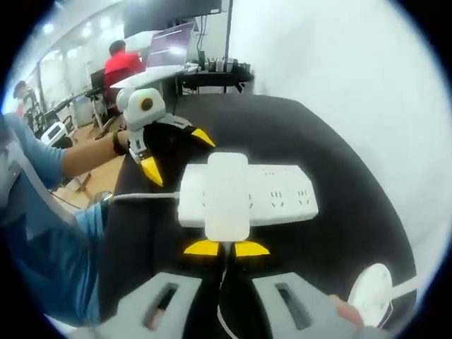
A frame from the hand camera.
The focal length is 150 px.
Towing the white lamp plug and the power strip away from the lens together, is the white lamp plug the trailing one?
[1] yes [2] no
1
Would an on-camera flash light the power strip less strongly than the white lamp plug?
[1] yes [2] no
1
